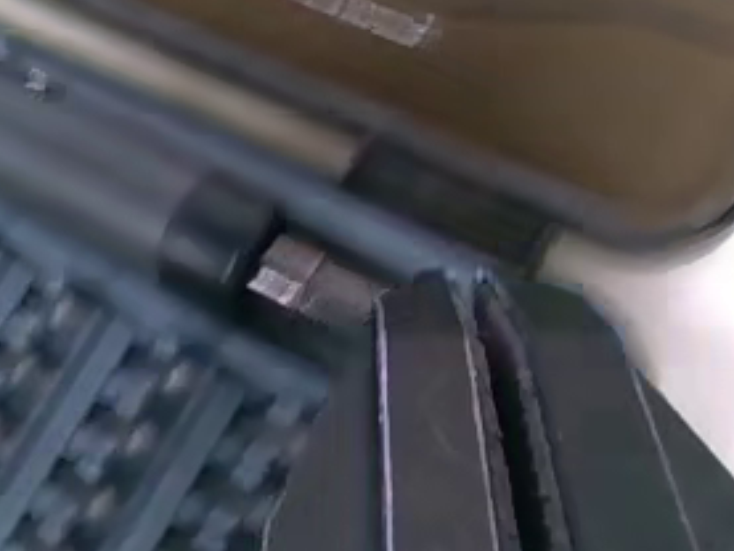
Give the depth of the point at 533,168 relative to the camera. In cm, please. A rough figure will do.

14 cm

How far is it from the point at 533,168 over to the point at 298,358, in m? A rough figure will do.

0.04 m

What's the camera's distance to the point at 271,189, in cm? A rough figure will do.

13 cm

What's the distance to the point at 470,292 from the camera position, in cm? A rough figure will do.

11 cm

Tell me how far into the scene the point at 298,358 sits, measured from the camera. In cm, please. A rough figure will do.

12 cm

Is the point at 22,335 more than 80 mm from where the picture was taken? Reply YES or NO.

YES

